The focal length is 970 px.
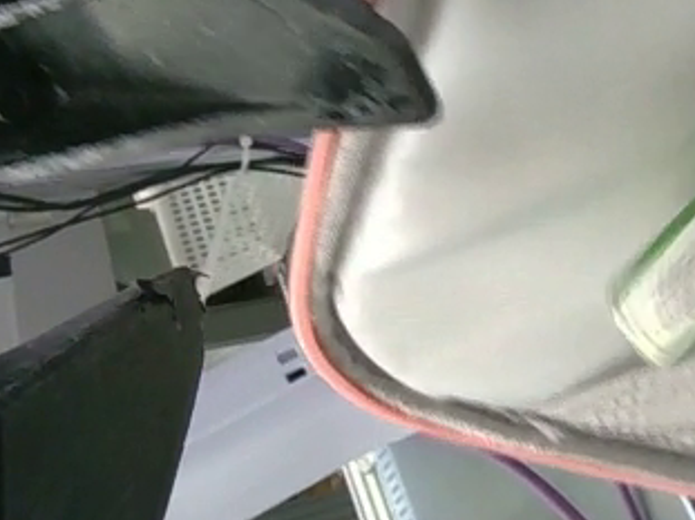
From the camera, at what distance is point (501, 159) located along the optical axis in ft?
0.494

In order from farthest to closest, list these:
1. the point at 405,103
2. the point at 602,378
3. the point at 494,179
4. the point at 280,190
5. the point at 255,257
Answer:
the point at 255,257 > the point at 280,190 > the point at 602,378 > the point at 494,179 > the point at 405,103

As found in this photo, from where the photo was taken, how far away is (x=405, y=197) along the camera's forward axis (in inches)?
6.18

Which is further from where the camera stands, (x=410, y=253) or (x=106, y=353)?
(x=410, y=253)

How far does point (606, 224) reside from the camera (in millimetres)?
162

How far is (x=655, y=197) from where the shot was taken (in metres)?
0.157

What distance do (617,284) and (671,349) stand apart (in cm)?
1.5

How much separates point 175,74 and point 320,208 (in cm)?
4.0

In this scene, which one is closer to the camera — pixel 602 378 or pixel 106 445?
pixel 106 445

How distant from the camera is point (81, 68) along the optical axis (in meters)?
0.142

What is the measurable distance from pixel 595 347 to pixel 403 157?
6.5 cm

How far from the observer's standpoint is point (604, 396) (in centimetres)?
20.3

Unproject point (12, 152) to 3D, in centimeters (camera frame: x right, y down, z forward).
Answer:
(-4.9, -1.6, 15.0)

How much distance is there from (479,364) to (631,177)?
56 millimetres

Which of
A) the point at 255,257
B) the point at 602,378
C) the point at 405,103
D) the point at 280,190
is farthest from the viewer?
the point at 255,257

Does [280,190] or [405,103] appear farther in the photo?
[280,190]

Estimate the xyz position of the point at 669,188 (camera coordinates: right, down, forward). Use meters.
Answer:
(0.054, -0.012, 0.155)

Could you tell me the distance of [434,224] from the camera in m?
0.161

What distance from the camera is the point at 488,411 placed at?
0.206 m

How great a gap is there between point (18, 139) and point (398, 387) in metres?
0.087

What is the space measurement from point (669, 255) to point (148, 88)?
0.089m

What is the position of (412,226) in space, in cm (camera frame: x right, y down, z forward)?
(1.1, -0.6, 16.2)

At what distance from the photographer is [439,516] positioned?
792 millimetres
